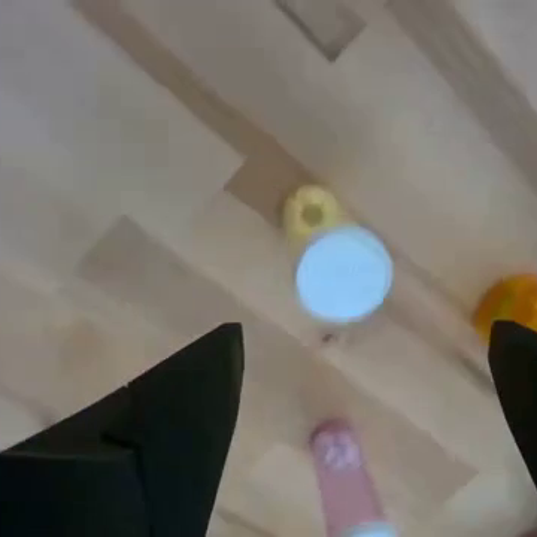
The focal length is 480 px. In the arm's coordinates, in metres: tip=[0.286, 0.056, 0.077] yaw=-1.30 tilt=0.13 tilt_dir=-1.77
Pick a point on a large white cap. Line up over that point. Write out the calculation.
Large white cap: pixel (343, 270)
Spot straight below the gripper: (365, 301)
Gap right in the image ~ -0.007 m
Gap up in the image ~ 0.009 m
Image right, in the arm's axes = (cos(yaw), sin(yaw)) = (cos(-1.30), sin(-1.30)) = (0.267, -0.964)
Image up, in the arm's axes = (-sin(yaw), cos(yaw)) = (0.964, 0.267)
Move = gap right * image right + gap up * image up = -0.007 * (0.267, -0.964) + 0.009 * (0.964, 0.267) = (0.007, 0.009) m
Goal = tip + move = (0.286, 0.056) + (0.007, 0.009) = (0.293, 0.065) m
Length of the move = sqrt(0.007**2 + 0.009**2) = 0.011 m
Lined up before moving (within 0.02 m)? 0.011 < 0.02, so yes
